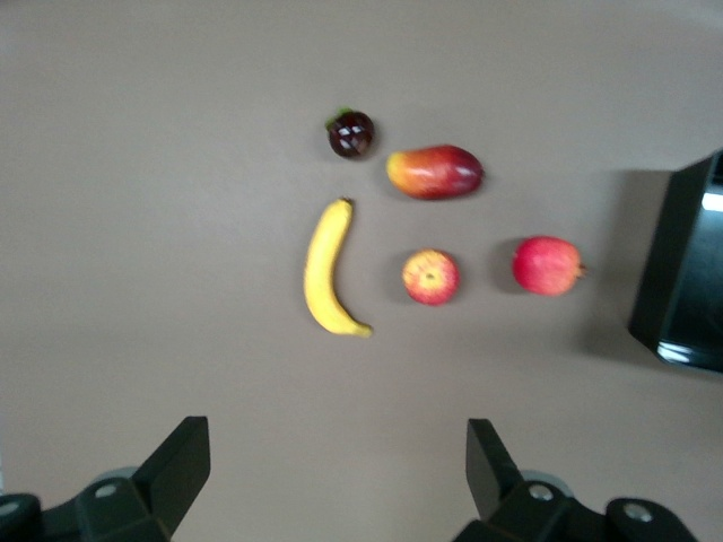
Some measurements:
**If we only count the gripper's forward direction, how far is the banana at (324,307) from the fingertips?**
0.427 m.

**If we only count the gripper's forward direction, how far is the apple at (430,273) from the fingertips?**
0.382 m.

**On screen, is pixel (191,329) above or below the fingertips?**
Above.

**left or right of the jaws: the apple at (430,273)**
Right.

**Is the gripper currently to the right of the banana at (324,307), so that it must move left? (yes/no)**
Yes.

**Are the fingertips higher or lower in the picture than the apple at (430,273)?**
Lower.

